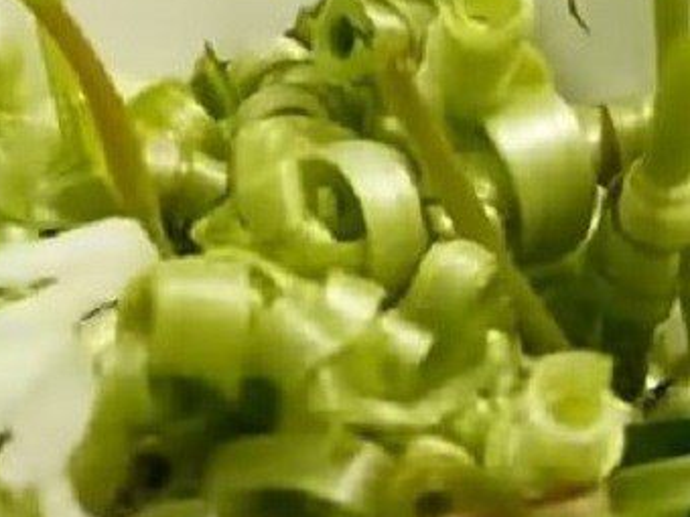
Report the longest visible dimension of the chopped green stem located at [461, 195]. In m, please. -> 0.028 metres.
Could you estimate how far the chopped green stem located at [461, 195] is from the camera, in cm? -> 34.5 centimetres.
